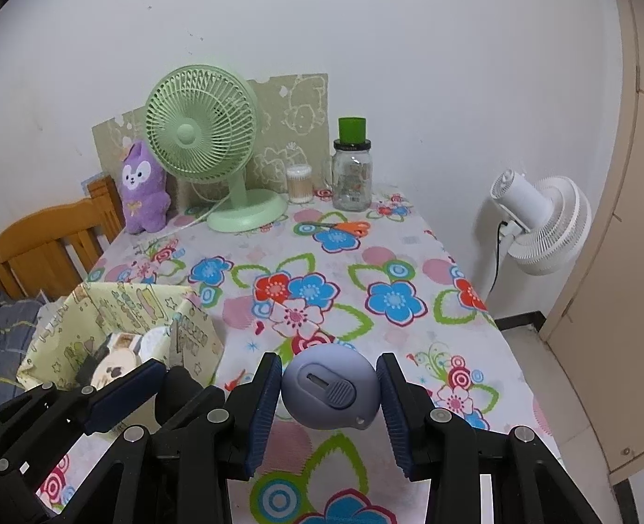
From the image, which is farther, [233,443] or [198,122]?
[198,122]

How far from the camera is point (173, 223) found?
1.976ft

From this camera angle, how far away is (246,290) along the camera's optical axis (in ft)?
1.301

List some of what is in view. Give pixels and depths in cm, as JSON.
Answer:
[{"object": "slider", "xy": [325, 391], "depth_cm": 10.4}, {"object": "box", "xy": [197, 337], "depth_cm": 25.3}]

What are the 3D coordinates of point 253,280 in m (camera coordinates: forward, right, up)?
(0.414, -0.102, -0.027)

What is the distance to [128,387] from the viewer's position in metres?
0.105

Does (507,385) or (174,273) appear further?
(174,273)

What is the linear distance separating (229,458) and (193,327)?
0.211 metres

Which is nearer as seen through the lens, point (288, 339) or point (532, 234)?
point (288, 339)

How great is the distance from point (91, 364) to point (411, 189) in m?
0.762

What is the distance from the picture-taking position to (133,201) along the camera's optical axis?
535 millimetres

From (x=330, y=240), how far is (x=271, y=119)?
0.328m

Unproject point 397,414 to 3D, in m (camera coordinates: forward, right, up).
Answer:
(0.077, 0.023, -0.047)

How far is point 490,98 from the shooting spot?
56.2 centimetres

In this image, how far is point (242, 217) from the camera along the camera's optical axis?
54.2 centimetres

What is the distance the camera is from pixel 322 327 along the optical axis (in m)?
0.334

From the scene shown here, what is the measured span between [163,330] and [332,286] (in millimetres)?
229

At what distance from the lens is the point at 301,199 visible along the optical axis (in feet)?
2.043
